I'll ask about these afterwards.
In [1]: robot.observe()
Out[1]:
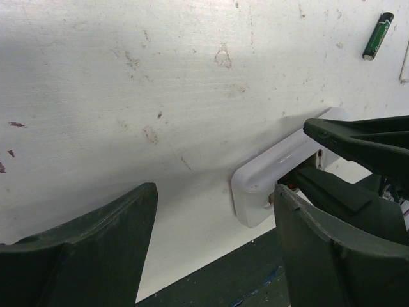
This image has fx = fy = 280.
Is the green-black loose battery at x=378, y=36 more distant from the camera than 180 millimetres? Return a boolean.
true
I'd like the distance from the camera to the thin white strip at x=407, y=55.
301 millimetres from the camera.
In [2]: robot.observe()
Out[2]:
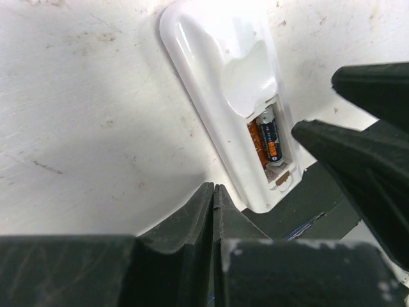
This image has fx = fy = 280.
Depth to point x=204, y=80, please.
Point x=204, y=80 sits about 123 millimetres away.
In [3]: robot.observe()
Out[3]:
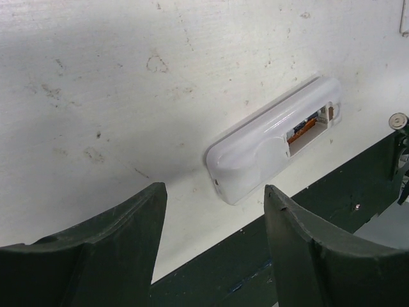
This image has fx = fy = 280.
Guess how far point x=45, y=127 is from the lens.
The depth is 135 millimetres.
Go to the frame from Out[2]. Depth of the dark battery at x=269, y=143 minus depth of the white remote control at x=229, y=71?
31 millimetres more distance.
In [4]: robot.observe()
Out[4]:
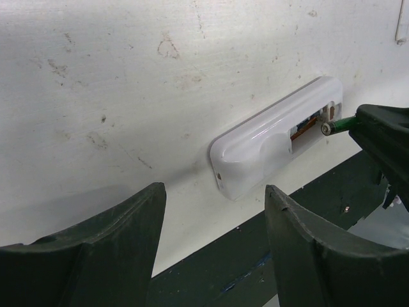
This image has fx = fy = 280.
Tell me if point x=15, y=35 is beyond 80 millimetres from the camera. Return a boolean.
true
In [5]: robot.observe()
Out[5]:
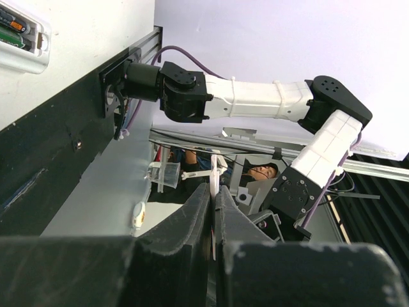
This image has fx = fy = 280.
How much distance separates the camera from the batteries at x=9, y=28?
It's 195 millimetres away.
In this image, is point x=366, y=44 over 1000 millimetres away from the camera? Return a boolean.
false
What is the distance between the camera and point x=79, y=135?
About 365 millimetres.
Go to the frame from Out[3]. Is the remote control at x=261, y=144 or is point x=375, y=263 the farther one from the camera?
The remote control at x=261, y=144 is deeper.
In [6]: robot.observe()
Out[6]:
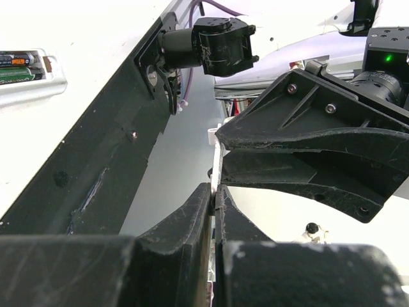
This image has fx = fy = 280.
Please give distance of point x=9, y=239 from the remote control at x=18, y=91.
About 213 millimetres apart.
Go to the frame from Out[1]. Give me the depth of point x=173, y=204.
It's roughly 168 millimetres from the lens.
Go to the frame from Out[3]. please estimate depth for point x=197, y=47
Looks like 162 millimetres.
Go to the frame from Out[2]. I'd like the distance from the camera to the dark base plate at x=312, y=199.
The depth is 239 millimetres.
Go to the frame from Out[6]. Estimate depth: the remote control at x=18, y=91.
Its depth is about 209 millimetres.
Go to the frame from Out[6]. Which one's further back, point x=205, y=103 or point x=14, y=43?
Point x=205, y=103, by depth.
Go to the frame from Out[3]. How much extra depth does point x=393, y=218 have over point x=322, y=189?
About 157 millimetres.
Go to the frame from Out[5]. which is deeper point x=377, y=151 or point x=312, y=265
It's point x=377, y=151.
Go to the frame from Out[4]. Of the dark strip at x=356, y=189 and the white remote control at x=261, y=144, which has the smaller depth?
the white remote control
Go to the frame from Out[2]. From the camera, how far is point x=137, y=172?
It's about 138 millimetres away.
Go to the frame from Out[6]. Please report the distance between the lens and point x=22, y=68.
That's 212 millimetres.
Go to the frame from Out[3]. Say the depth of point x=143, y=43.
I'd estimate 145 millimetres.
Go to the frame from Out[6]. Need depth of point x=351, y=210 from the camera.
Point x=351, y=210 sits about 191 millimetres away.
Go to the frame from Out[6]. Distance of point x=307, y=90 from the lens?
That's 180 millimetres.
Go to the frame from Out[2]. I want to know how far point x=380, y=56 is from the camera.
Close to 215 millimetres.
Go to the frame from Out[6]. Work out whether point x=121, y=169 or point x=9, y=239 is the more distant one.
Point x=121, y=169 is further away.
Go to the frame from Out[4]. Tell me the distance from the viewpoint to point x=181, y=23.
I'd estimate 146 millimetres.
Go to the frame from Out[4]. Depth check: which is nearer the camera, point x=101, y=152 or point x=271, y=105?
point x=101, y=152
